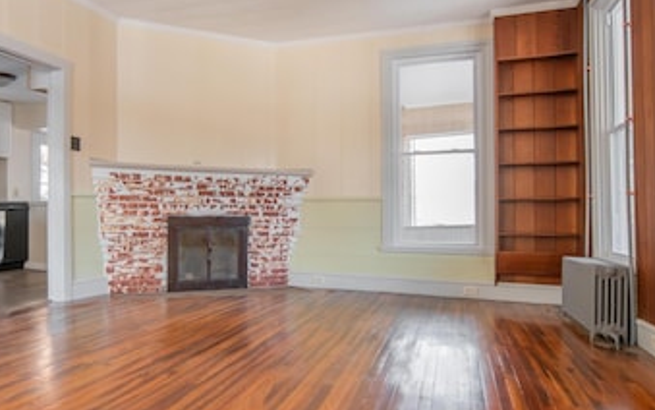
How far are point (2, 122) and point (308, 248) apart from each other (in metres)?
4.63

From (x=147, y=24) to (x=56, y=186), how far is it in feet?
6.57

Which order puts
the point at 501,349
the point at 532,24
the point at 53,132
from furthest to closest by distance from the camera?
the point at 532,24 → the point at 53,132 → the point at 501,349

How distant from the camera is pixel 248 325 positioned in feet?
11.1

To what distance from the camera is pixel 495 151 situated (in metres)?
4.77

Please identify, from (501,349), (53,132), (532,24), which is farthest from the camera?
(532,24)

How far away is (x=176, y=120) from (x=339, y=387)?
12.0ft

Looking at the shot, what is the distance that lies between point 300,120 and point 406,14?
1513 mm

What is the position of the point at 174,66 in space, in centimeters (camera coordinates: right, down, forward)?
(-165, -148, 500)

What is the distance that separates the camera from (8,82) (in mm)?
5138

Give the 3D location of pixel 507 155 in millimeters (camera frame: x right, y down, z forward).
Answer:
(1584, -449, 4804)

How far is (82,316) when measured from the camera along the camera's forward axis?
3.46 metres

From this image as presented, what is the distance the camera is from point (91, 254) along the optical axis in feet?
14.1

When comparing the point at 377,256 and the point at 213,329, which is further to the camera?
the point at 377,256

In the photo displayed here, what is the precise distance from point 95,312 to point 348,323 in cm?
198

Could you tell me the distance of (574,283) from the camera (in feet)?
12.5

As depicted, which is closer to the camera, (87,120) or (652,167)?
(652,167)

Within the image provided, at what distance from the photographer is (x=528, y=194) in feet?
15.8

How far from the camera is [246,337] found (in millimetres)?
3062

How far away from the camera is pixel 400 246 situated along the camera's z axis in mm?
5232

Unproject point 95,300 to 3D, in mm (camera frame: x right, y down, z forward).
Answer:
(-2102, 863, 4090)

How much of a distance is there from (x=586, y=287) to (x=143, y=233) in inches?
144
